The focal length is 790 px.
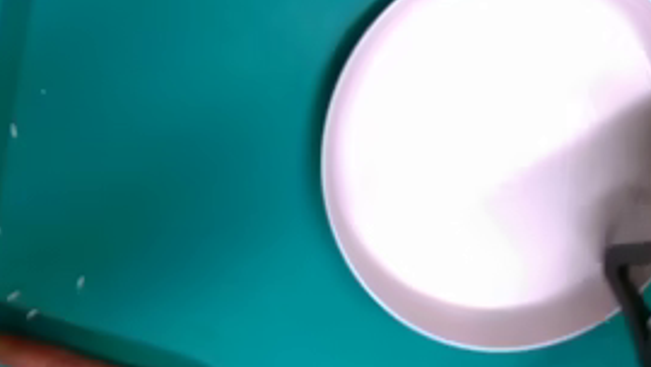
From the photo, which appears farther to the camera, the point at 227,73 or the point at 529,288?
the point at 529,288

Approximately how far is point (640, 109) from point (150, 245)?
0.243m

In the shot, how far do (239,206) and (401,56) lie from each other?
101mm

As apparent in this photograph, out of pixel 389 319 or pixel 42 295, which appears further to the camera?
pixel 389 319

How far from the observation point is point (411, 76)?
1.185 feet

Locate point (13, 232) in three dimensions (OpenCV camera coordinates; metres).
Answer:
(-0.141, 0.022, 0.349)

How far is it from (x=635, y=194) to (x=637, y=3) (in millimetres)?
94

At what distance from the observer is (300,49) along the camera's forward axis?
1.165 feet

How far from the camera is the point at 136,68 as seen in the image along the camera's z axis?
1.129ft

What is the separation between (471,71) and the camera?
1.204 feet

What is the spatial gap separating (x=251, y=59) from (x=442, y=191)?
0.110 meters

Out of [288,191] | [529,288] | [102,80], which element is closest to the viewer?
[102,80]

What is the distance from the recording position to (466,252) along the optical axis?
0.385 metres

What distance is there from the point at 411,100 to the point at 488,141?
0.143ft

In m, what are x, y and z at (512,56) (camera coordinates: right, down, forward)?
(0.087, -0.059, 0.369)

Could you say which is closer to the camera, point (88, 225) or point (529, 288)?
point (88, 225)

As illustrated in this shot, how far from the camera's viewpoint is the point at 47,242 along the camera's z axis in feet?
1.156

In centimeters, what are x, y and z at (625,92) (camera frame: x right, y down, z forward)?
(14.4, -4.4, 38.1)

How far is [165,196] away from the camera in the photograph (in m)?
0.358

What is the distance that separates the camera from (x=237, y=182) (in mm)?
362

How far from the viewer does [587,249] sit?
1.299 ft

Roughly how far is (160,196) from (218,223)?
1.16 inches

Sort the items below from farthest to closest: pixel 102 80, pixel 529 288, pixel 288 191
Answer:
pixel 529 288 > pixel 288 191 > pixel 102 80
